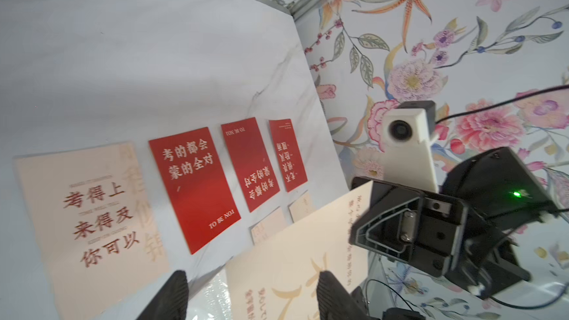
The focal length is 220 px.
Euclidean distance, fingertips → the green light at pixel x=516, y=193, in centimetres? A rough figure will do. Estimated at 27 centimetres.
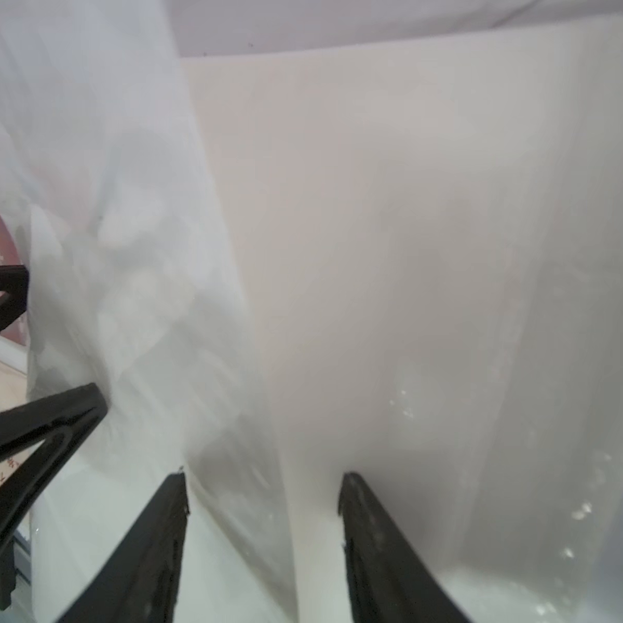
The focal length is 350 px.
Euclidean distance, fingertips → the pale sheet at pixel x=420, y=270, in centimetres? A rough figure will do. Estimated at 7 centimetres.
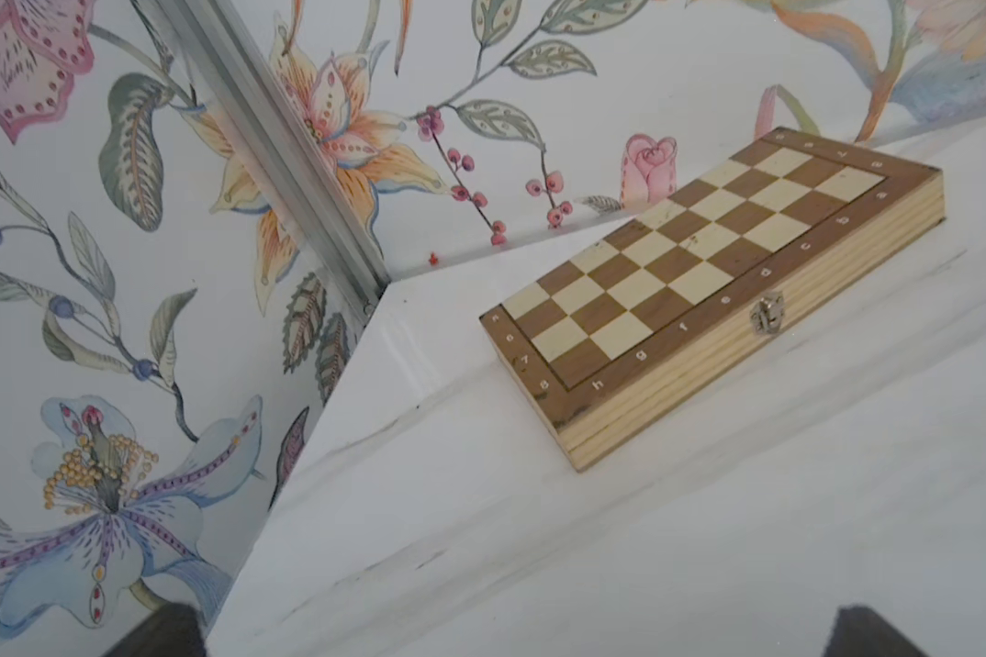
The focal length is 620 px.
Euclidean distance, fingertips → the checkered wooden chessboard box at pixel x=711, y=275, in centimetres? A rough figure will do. Estimated at 26 centimetres.
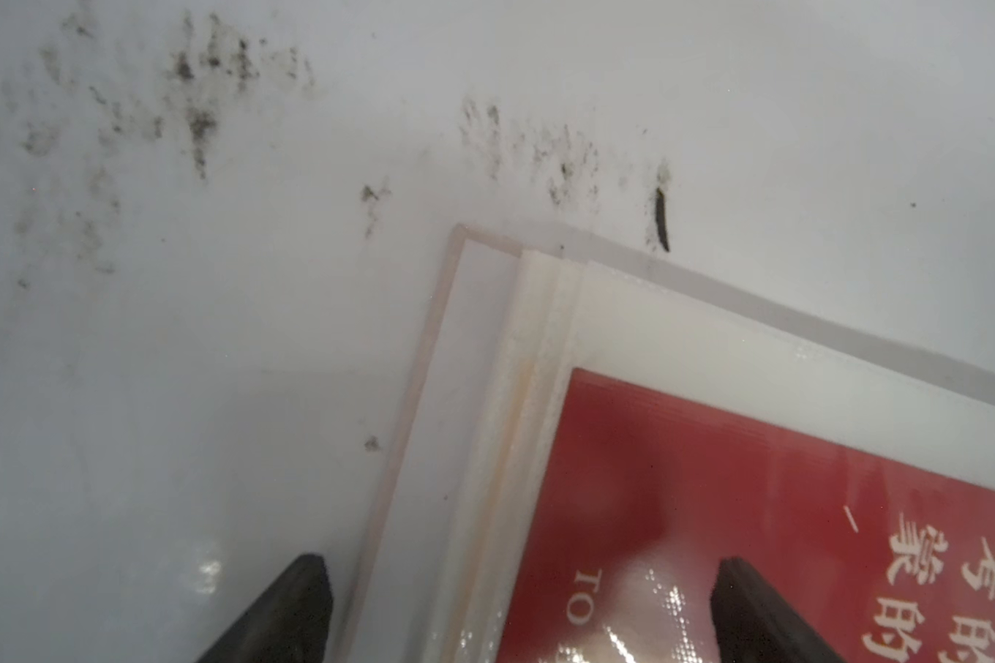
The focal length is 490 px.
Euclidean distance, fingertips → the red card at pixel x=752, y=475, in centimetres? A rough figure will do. Estimated at 6 centimetres.
